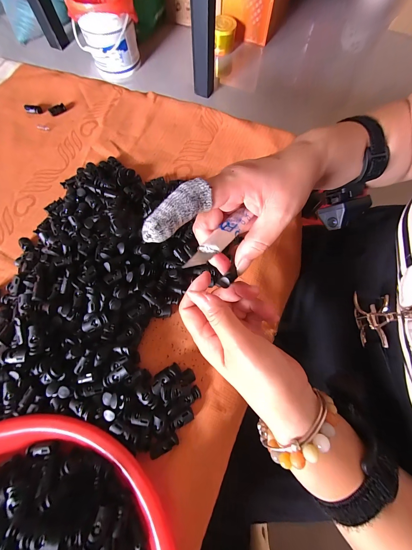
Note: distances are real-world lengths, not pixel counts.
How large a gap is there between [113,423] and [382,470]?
8.49 inches

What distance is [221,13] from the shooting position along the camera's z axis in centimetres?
116.0

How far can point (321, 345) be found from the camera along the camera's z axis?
0.258m

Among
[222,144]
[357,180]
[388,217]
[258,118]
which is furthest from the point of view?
[258,118]

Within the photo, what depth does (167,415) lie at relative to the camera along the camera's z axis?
21.3 cm

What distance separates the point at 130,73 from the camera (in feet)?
3.851

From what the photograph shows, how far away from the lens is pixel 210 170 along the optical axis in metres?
0.335

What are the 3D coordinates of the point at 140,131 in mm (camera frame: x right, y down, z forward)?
(-104, -230, 364)

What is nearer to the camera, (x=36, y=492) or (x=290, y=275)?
(x=36, y=492)

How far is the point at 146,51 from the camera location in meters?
1.253

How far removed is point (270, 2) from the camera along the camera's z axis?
1135 mm

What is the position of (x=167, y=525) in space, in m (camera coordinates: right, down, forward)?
(-0.031, 0.207, 0.188)

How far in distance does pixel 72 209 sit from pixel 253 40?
1.628 m

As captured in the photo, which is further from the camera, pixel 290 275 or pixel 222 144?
pixel 222 144

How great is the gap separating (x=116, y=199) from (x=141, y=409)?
0.243 meters

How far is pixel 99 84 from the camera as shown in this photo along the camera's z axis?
0.398 meters

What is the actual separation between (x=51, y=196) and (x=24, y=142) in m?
0.120

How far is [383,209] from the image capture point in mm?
310

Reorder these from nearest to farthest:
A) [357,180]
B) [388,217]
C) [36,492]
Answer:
[36,492] → [357,180] → [388,217]

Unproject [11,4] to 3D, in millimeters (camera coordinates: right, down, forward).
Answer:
(-963, -1338, 1123)

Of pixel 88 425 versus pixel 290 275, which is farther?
pixel 290 275

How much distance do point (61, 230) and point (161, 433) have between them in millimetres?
255

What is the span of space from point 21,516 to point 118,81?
1604mm
